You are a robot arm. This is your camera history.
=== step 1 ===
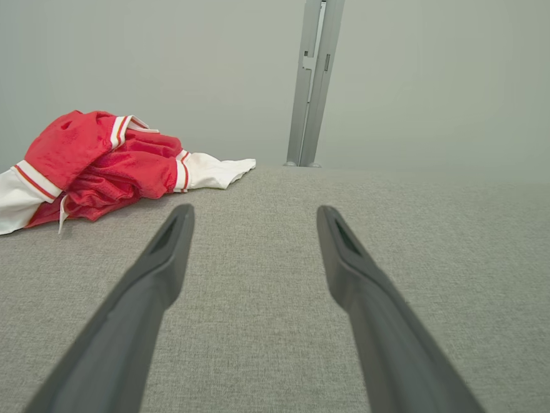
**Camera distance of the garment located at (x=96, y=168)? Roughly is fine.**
I'd say 292 millimetres.

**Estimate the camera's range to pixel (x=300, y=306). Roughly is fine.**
240 millimetres.

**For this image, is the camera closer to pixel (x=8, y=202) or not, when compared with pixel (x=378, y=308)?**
no

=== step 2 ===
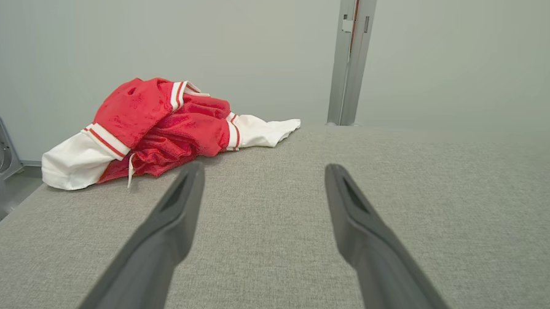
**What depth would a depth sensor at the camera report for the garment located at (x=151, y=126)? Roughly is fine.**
I'd say 316 millimetres.

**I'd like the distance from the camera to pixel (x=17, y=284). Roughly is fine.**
Close to 216 millimetres.

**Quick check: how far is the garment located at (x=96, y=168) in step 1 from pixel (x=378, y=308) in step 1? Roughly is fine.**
Close to 308 millimetres.

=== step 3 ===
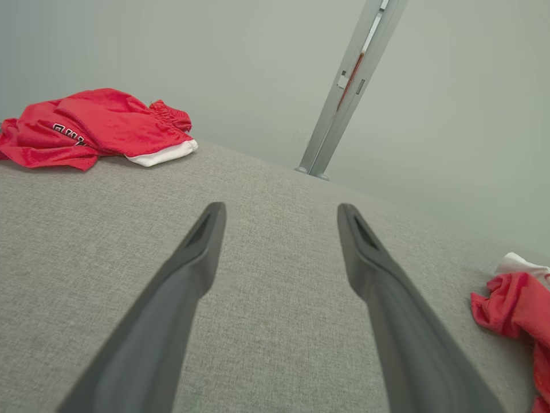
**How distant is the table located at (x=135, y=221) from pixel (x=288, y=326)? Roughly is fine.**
Straight line: 157 millimetres.

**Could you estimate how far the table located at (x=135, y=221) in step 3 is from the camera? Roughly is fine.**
246 millimetres from the camera.

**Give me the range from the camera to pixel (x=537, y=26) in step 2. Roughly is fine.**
The camera is 676 millimetres from pixel (x=537, y=26) in step 2.

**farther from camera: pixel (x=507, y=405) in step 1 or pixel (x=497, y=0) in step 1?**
That's pixel (x=497, y=0) in step 1.

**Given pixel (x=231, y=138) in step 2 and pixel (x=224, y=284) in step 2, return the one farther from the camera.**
It would be pixel (x=231, y=138) in step 2.

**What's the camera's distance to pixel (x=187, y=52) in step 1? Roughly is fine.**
It's roughly 643 millimetres from the lens.

